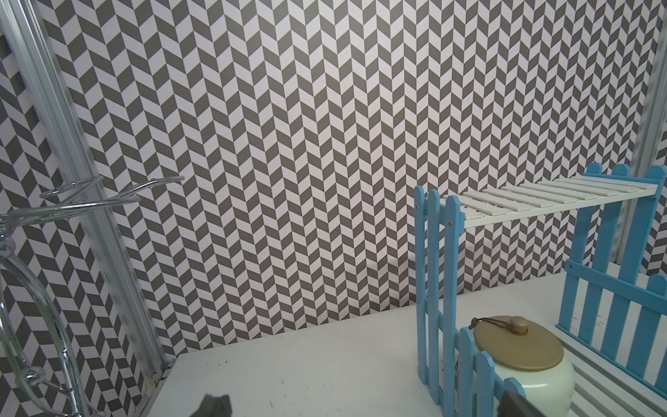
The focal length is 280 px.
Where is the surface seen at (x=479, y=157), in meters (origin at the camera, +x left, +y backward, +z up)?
(-0.325, -0.617, 0.102)

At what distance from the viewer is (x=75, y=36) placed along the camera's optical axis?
0.483 meters

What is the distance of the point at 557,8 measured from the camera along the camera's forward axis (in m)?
0.572

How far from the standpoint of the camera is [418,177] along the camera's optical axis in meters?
0.606

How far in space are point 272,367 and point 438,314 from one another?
0.326 meters

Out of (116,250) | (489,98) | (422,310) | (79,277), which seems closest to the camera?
(422,310)

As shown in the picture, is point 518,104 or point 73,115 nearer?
point 73,115

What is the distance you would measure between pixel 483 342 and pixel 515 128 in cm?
47.9

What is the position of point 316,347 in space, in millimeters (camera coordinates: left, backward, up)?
(32, -534, -260)

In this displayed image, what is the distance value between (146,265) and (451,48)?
0.717 m

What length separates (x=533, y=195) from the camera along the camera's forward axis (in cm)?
34.4

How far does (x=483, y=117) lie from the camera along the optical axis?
0.599m

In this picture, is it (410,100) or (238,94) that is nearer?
(238,94)

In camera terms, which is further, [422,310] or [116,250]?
[116,250]

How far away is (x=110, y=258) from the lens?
526 millimetres

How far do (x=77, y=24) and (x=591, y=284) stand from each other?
2.900ft

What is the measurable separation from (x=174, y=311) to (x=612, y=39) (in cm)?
107.4

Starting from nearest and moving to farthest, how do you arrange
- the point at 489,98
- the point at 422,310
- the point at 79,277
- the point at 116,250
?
the point at 422,310 < the point at 79,277 < the point at 116,250 < the point at 489,98

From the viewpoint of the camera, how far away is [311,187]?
0.579 m

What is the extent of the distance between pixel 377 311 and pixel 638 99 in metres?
0.768

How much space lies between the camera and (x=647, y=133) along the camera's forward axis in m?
0.663

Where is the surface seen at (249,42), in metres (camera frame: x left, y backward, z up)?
(0.138, -0.512, 0.259)

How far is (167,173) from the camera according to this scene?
53.8 centimetres
